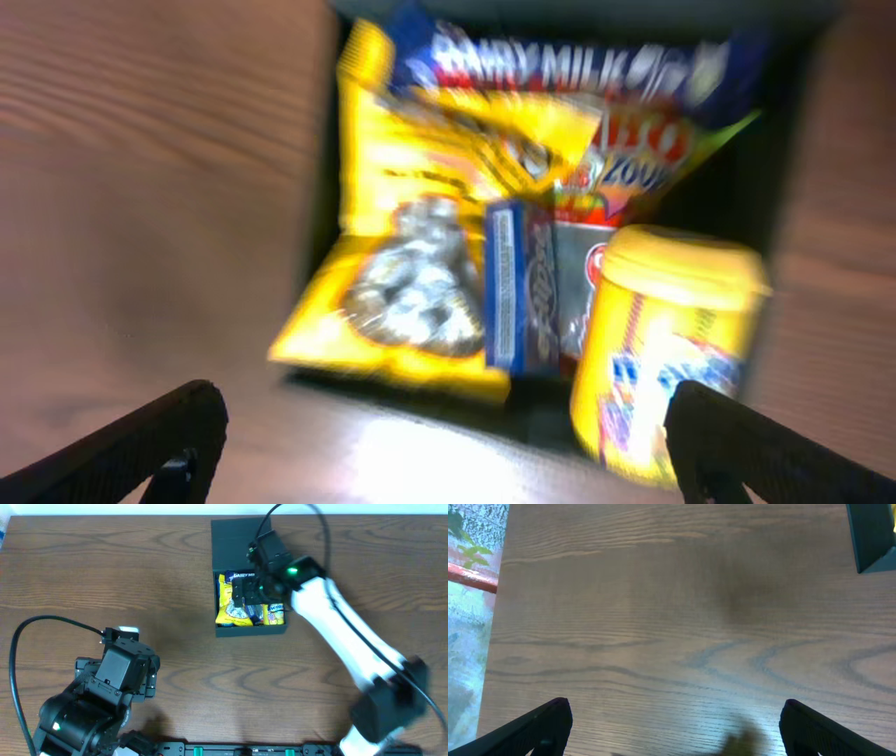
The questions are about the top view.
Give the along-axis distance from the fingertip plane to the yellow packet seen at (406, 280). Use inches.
approx. 4.3 in
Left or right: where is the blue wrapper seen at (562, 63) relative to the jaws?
right
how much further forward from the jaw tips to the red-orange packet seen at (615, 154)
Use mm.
approx. 135 mm
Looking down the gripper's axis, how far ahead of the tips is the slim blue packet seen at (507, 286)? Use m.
approx. 0.107 m
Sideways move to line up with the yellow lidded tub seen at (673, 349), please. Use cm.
right by 8.4 cm
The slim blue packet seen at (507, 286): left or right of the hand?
right
